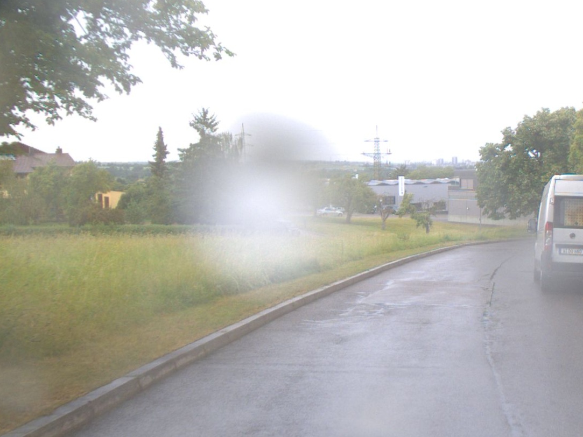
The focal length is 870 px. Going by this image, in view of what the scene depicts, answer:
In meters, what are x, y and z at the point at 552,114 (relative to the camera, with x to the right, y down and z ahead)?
(19.10, -7.31, 62.39)

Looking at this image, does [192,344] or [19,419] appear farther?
[192,344]

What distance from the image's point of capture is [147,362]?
872 centimetres

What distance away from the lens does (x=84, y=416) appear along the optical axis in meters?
6.59

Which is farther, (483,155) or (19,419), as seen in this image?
(483,155)

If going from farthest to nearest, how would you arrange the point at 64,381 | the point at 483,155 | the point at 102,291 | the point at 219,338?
the point at 483,155
the point at 102,291
the point at 219,338
the point at 64,381

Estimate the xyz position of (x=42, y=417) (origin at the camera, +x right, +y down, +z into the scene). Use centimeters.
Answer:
(-175, 135, 638)

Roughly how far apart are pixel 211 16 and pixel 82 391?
5149 millimetres

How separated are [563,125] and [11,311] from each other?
59395 mm

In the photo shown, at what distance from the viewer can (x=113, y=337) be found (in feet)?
33.7

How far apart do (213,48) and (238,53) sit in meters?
0.32

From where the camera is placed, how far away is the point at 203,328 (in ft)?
36.7

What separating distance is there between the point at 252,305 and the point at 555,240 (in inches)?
310

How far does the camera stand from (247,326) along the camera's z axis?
1166 centimetres

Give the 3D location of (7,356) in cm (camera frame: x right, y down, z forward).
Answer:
(-260, 121, 831)

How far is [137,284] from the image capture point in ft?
41.9

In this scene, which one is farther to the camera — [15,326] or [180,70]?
[180,70]

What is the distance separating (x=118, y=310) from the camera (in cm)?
1150

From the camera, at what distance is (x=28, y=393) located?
22.7 ft

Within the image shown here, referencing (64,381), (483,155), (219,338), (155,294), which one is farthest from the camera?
(483,155)

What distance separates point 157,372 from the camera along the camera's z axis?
326 inches

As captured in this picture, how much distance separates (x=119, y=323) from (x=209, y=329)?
3.58 ft

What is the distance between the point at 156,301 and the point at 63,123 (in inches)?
131
